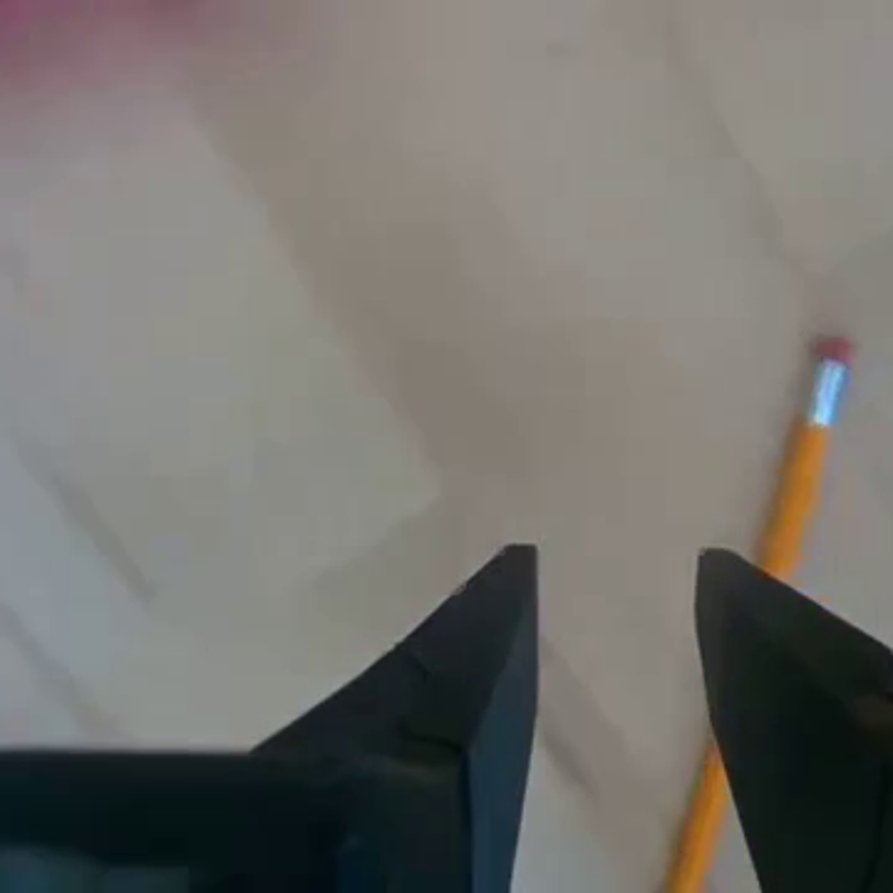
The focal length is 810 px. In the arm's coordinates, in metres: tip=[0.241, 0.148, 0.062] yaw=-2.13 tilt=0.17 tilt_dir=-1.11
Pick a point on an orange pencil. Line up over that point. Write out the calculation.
Orange pencil: at (797, 494)
Going straight down, the gripper lands at: (559, 457)
Error right in the picture: about 0.056 m
Error up in the picture: about -0.011 m
Picture right, in the arm's axes = (cos(yaw), sin(yaw)) = (cos(-2.13), sin(-2.13)) = (-0.531, -0.848)
Picture up, in the arm's axes = (-sin(yaw), cos(yaw)) = (0.848, -0.531)
Move = error right * picture right + error up * picture up = 0.056 * (-0.531, -0.848) + (-0.011) * (0.848, -0.531) = (-0.039, -0.042) m
Goal = tip + move = (0.241, 0.148) + (-0.039, -0.042) = (0.202, 0.106) m
Distance to move = sqrt((-0.039)^2 + (-0.042)^2) = 0.057 m
Lined up before the move (within 0.02 m)? 0.057 >= 0.02, so no
